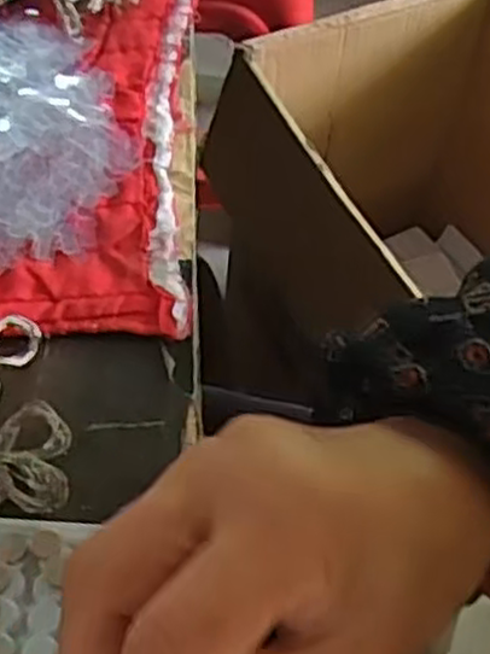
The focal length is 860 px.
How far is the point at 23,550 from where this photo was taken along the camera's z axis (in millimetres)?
314

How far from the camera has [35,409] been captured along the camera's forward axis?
0.34 meters

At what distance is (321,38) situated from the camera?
2.864 feet

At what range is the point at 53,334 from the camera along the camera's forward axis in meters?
0.37

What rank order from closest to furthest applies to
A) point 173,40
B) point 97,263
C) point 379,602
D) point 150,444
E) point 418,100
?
point 379,602 < point 150,444 < point 97,263 < point 173,40 < point 418,100

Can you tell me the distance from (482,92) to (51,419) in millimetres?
833

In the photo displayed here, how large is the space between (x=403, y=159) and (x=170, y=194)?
69.8 cm

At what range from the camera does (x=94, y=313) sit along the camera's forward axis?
0.38 meters

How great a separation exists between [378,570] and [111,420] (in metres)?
0.18

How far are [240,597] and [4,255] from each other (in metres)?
0.26

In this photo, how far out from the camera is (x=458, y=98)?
1.03 m

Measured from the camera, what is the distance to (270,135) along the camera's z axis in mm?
776

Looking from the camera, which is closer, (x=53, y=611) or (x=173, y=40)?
(x=53, y=611)

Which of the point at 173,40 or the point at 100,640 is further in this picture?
the point at 173,40

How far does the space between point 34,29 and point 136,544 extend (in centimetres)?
36.7

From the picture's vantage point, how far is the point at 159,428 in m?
0.35

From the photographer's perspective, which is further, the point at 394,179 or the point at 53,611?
the point at 394,179

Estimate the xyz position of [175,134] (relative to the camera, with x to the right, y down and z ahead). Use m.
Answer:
(-0.037, -0.099, 0.451)

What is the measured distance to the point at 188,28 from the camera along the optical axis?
0.50 m

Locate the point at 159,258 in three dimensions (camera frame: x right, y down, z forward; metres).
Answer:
(-0.040, -0.031, 0.398)

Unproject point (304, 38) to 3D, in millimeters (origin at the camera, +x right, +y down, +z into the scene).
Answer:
(57, -284, 866)

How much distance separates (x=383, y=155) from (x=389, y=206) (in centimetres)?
8.4

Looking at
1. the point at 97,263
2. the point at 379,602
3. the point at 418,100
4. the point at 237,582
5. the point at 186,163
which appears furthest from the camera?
the point at 418,100
